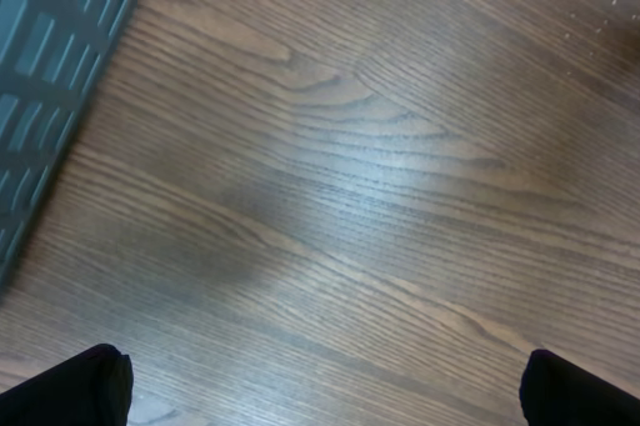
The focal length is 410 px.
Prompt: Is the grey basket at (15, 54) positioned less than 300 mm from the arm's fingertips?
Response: Yes.

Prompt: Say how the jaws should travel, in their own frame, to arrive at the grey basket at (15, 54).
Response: Left: 117 mm; up: 64 mm; forward: 98 mm.

